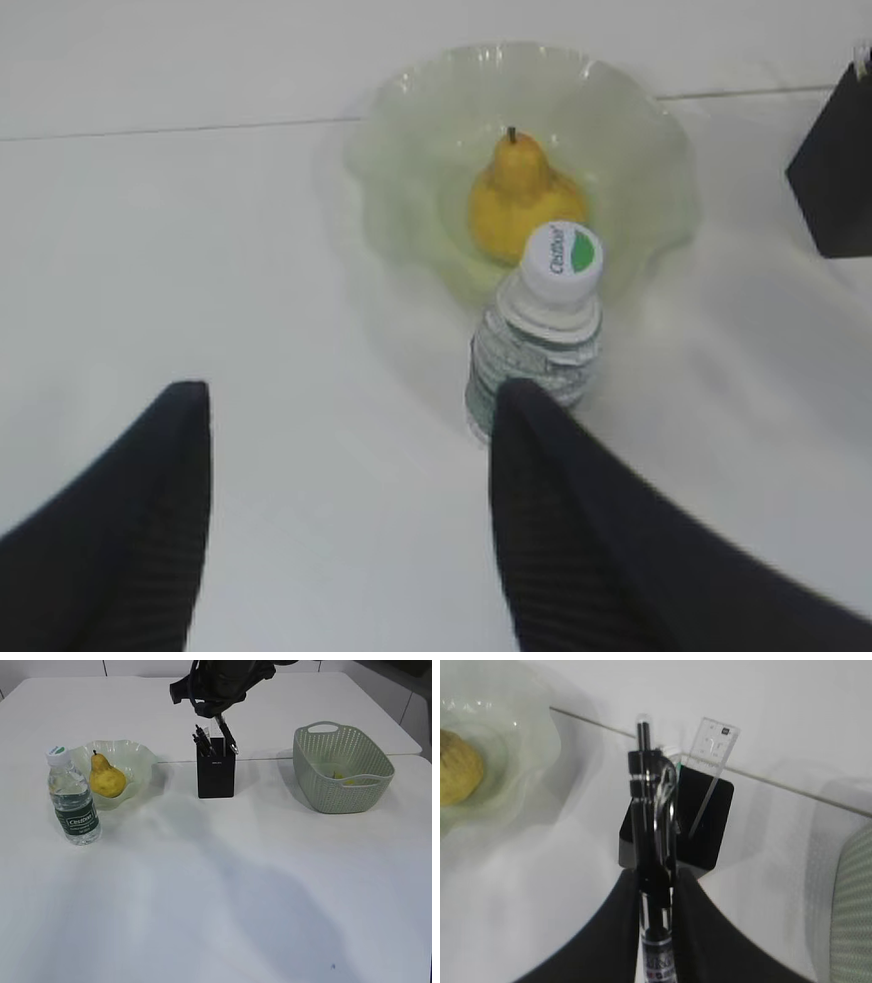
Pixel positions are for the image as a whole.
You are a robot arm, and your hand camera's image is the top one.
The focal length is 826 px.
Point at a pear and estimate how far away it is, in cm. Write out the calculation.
Location: (522, 198)
Edges: (473, 241), (555, 166)
Span in pixels = sqrt((555 - 473)^2 + (241 - 166)^2) = 111 px
True span ≈ 7.0 cm
Distance = focal length * true span / span in pixels = 826 * 7.0 / 111 = 52.1 cm
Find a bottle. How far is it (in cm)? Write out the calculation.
Location: (539, 333)
Edges: (477, 324), (598, 338)
Span in pixels = sqrt((598 - 477)^2 + (338 - 324)^2) = 122 px
True span ≈ 5.7 cm
Distance = focal length * true span / span in pixels = 826 * 5.7 / 122 = 38.6 cm
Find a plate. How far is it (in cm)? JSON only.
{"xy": [636, 148], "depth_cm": 54.9}
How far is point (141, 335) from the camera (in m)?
0.533
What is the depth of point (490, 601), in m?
0.429
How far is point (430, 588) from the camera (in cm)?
43.4
